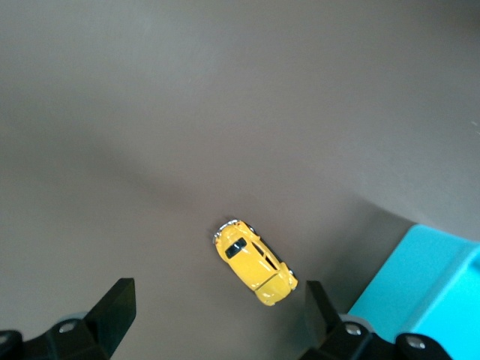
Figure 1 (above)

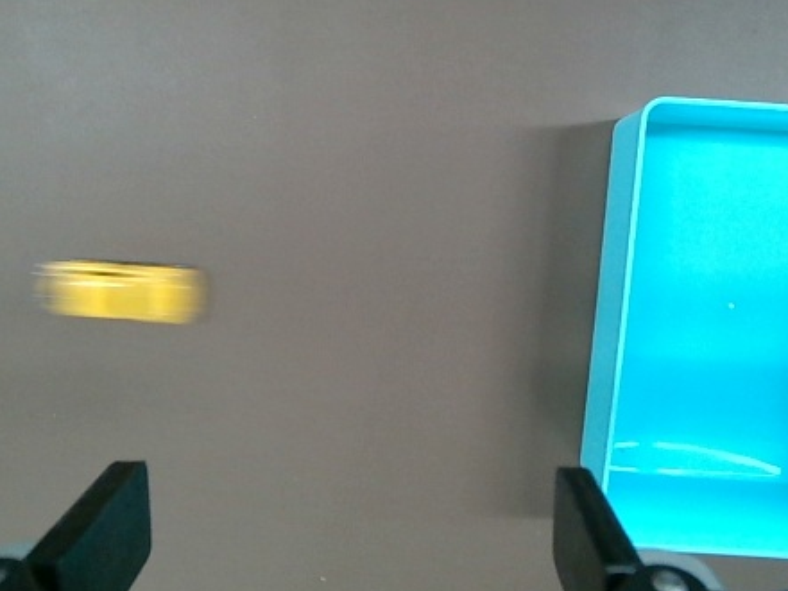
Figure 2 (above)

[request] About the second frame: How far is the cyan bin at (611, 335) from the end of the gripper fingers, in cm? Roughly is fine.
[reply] Distance from the claw tips to the cyan bin at (611, 335) is estimated at 38 cm.
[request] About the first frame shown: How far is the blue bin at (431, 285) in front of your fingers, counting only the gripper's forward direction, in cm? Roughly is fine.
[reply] Projected onto the approach axis, the distance from the fingertips to the blue bin at (431, 285) comes to 7 cm.
